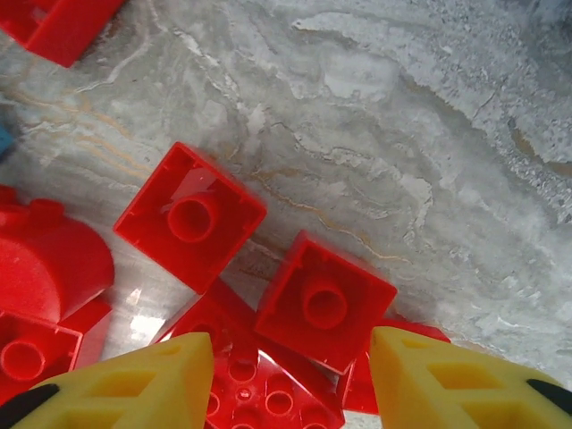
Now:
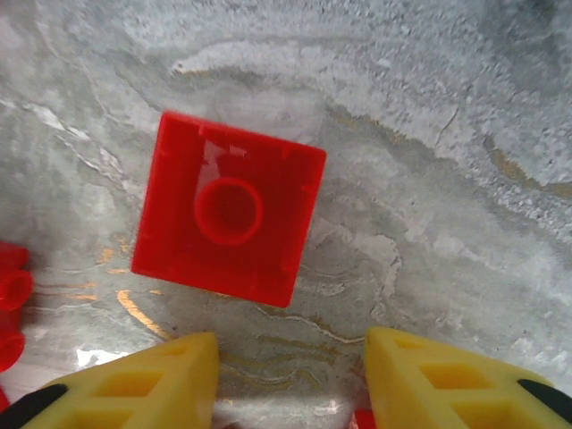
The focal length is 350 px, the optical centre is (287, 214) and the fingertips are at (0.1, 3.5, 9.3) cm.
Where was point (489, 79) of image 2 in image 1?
[520, 75]
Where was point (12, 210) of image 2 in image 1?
[148, 110]
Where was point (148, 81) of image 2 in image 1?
[272, 30]
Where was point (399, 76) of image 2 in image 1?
[457, 61]
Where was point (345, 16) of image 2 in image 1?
[426, 9]
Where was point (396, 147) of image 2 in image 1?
[444, 113]
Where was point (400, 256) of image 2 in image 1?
[433, 197]
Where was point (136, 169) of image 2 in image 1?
[249, 95]
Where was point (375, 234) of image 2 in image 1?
[417, 177]
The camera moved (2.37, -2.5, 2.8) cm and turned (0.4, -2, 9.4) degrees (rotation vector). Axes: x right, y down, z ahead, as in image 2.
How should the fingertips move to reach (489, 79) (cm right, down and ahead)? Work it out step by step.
Same point in image 1: (520, 75)
Lens distortion: small
With the camera's turn undone = (520, 75) rotated by (-0.4, 2, -9.4) degrees = (511, 37)
Parallax in y = 37 - 79 = -42 px
Pixels from centre = 37 - 214 = -177 px
Depth = (focal length × move down - pixels from centre × move ahead) / parallax = (350 × (-2.5) - (-177) × 2.8) / (-42) = (-875 - (-495.6)) / (-42) = -379.4 / (-42) = 9.0 cm
Right of the camera = (x - centre x) × depth / focal length = (489 - 287) × 9.0 / 350 = 5.2 cm
Down from the camera = (y - centre y) × depth / focal length = (79 - 214) × 9.0 / 350 = -3.5 cm
Offset = (right, down, depth) - fingertips = (5.2, -3.5, 9.0) - (0.1, 3.5, 9.3) = (5.1, -7.0, -0.3) cm
Between the fingers? no
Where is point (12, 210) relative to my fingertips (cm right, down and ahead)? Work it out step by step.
Same point in image 1: (148, 110)
Lens distortion: small
With the camera's turn undone = (148, 110) rotated by (-0.4, 2, -9.4) degrees = (148, 137)
Parallax in x = 148 - 12 = 136 px
Pixels from centre = 148 - 287 = -139 px
Depth = (focal length × move right - pixels from centre × move ahead) / parallax = (350 × 2.37 - (-139) × 2.8) / 136 = (829.5 - (-389.2)) / 136 = 1218.7 / 136 = 9.0 cm
Right of the camera = (x - centre x) × depth / focal length = (12 - 287) × 9.0 / 350 = -7.1 cm
Down from the camera = (y - centre y) × depth / focal length = (210 - 214) × 9.0 / 350 = -0.1 cm
Offset = (right, down, depth) - fingertips = (-7.1, -0.1, 9.0) - (0.1, 3.5, 9.3) = (-7.2, -3.6, -0.3) cm
Between the fingers? no
